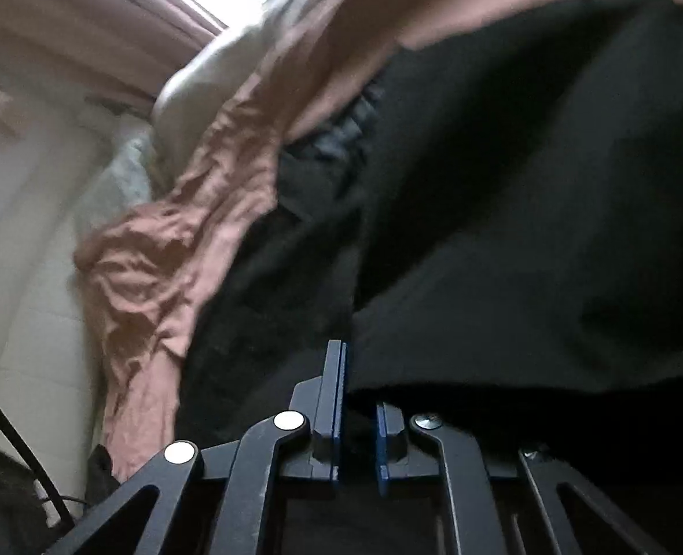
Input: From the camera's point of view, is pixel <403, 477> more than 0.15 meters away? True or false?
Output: False.
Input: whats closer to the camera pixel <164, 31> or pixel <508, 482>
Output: It looks like pixel <508, 482> is nearer.
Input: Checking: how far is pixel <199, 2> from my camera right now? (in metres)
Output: Somewhere near 0.981 meters.
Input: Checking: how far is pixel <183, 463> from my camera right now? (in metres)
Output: About 0.063 meters from the camera.
